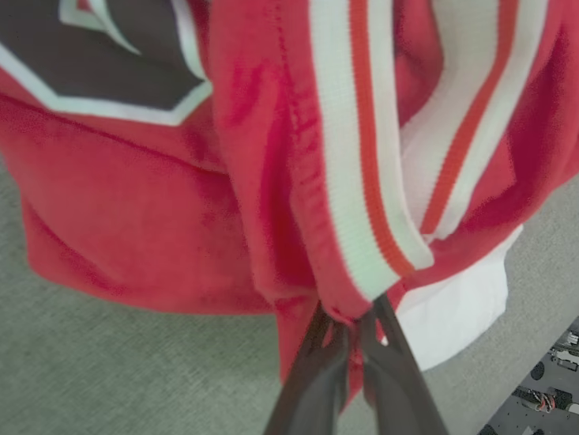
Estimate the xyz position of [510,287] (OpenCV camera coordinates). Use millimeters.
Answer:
(115, 37, 187)

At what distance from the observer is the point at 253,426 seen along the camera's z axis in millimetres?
149

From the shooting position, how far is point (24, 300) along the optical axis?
0.418ft

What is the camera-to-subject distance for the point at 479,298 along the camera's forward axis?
0.170 m

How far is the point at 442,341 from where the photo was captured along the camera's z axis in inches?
6.36

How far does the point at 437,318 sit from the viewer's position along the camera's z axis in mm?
157

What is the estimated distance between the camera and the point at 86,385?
0.436 ft

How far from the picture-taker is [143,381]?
13.7 centimetres

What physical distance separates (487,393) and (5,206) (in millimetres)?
225

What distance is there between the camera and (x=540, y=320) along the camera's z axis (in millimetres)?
201

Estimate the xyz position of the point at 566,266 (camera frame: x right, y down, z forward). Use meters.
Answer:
(0.162, 0.029, 0.203)

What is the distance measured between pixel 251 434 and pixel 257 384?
20 millimetres

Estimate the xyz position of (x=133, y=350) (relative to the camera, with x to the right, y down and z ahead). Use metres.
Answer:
(-0.051, 0.044, 0.136)

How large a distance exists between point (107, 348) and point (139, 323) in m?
0.012

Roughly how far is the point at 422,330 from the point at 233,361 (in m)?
0.075

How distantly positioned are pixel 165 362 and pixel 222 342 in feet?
0.063

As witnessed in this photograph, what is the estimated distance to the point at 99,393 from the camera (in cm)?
13.4
